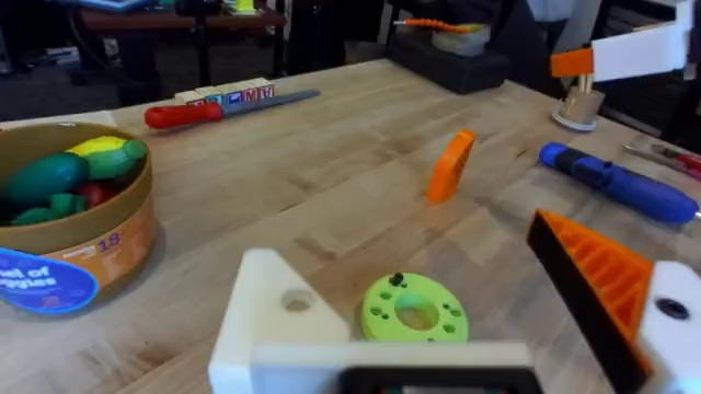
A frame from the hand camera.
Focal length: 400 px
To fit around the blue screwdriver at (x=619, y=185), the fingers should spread 48 millimeters.
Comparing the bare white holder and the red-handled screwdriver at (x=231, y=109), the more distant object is the red-handled screwdriver.
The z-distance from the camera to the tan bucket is 277 millimeters.
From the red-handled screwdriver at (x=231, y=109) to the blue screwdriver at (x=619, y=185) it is 566 millimeters.
